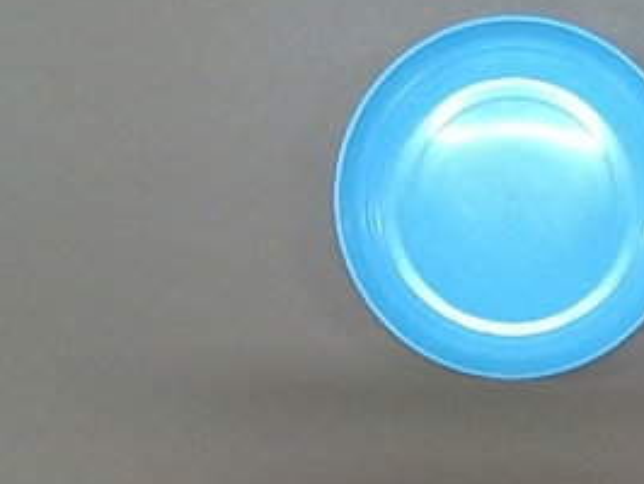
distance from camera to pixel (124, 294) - 59.3 cm
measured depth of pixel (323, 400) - 57.1 cm
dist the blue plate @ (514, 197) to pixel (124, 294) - 24.2 cm
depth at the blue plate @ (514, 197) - 53.8 cm
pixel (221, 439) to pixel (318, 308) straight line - 10.4 cm
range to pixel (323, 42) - 55.9 cm
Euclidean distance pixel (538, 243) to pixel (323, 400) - 16.1 cm
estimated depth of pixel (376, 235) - 55.0 cm
